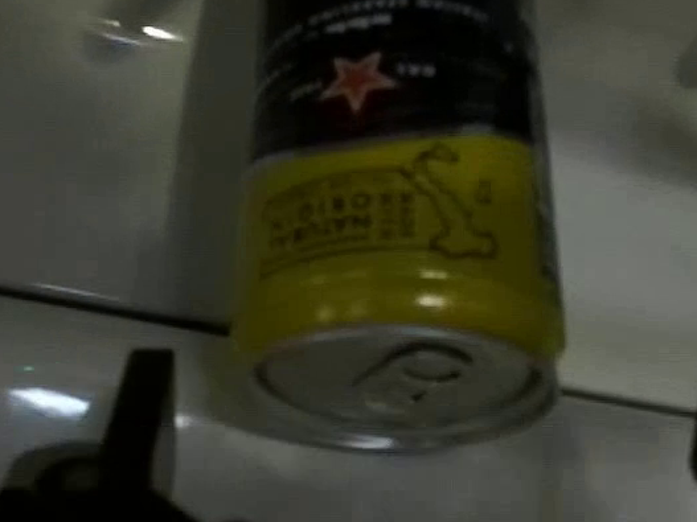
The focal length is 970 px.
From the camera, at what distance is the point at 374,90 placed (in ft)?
0.557

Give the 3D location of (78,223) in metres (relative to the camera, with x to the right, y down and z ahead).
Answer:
(-0.065, -0.009, 0.228)

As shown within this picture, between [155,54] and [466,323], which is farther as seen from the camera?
[155,54]

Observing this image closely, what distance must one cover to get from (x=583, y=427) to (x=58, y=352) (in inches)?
4.58

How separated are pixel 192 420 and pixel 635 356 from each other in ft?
0.525

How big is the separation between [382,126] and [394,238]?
21 millimetres

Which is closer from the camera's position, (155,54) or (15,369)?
(15,369)

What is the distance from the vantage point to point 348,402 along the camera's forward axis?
178 millimetres

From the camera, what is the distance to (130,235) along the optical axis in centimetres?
23.2

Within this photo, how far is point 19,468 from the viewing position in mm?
176

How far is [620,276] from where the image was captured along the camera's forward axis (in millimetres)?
305

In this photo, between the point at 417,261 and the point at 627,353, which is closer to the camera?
the point at 417,261

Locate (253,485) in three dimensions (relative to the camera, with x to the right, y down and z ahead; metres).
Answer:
(-0.019, 0.045, 0.193)

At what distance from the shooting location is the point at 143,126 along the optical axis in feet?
0.776

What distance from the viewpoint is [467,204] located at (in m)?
0.163

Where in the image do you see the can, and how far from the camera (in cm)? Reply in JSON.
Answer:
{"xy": [405, 212], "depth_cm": 16.0}

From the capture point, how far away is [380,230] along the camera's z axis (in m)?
0.159
